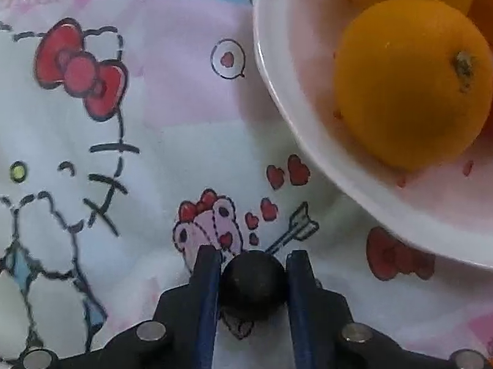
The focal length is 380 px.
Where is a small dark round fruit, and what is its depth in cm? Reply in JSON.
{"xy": [254, 288], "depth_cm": 11.0}
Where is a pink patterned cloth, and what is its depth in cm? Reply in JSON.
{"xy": [77, 123], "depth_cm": 12.9}
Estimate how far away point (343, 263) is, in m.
0.13
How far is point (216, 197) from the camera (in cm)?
13.2
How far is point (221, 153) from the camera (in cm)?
13.6
